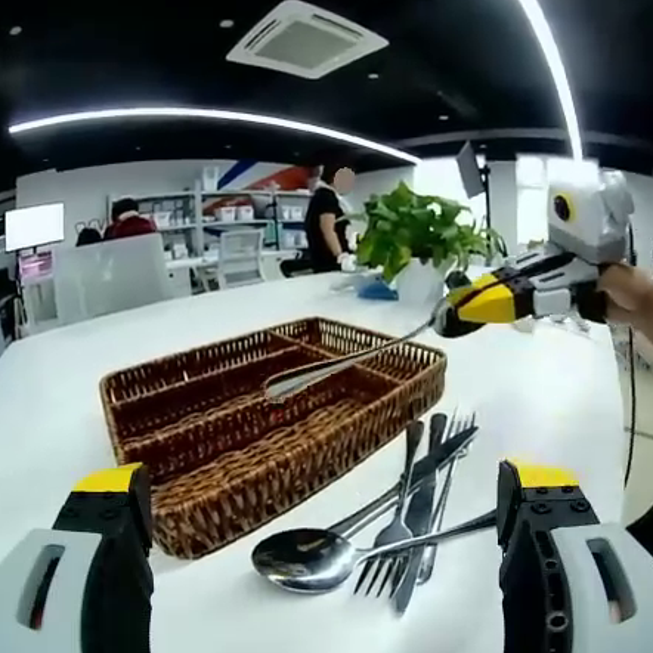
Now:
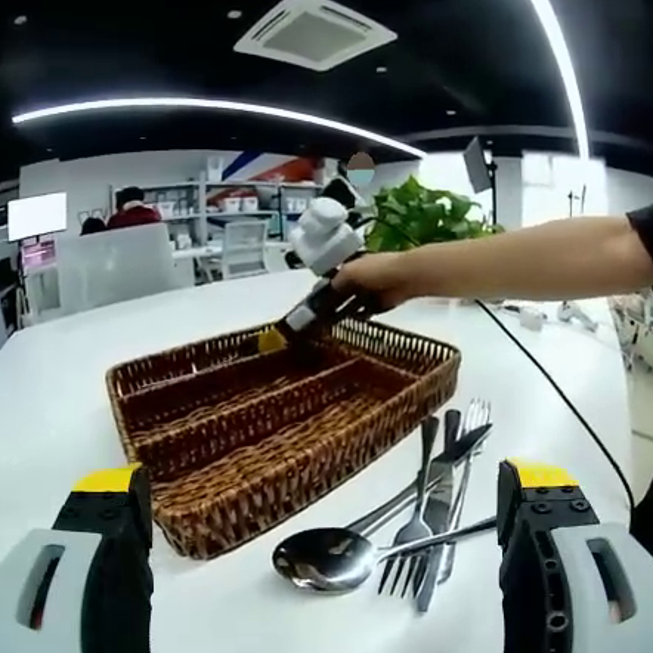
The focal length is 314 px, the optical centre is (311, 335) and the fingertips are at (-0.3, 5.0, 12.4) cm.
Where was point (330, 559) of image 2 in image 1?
[308, 559]
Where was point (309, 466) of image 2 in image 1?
[290, 469]
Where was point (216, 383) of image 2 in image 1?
[206, 390]
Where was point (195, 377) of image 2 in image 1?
[186, 384]
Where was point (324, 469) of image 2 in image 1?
[305, 472]
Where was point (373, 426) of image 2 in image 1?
[355, 430]
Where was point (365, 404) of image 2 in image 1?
[352, 408]
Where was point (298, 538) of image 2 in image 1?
[277, 539]
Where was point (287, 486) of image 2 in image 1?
[268, 489]
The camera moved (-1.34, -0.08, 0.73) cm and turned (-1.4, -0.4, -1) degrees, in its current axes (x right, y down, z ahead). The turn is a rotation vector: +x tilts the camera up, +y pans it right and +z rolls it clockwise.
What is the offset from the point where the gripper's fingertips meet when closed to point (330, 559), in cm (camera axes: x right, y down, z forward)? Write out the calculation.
Same point in image 1: (308, 559)
Lens distortion: too large to triangulate
Depth ≈ 14.4 cm
Right of the camera ≈ 1.1 cm
Down from the camera ≈ 12.6 cm
From the fingertips = (right, down, depth) - fingertips = (1.1, 12.6, 14.4) - (-0.3, 5.0, 12.4) = (1.4, 7.6, 2.0) cm
Is that point where the fingertips would close? no
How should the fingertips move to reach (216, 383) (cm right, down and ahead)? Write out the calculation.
Same point in image 1: (206, 390)
Lens distortion: small
With the camera's turn undone = (206, 390) rotated by (1.4, 0.4, 1) degrees = (208, 380)
Parallax in x = 208 - 216 = -8 px, too small to triangulate
Depth ≈ 31.8 cm
Right of the camera ≈ -10.0 cm
Down from the camera ≈ 5.0 cm
From the fingertips = (right, down, depth) - fingertips = (-10.0, 5.0, 31.8) - (-0.3, 5.0, 12.4) = (-9.7, 0.0, 19.4) cm
Is that point where the fingertips would close? no
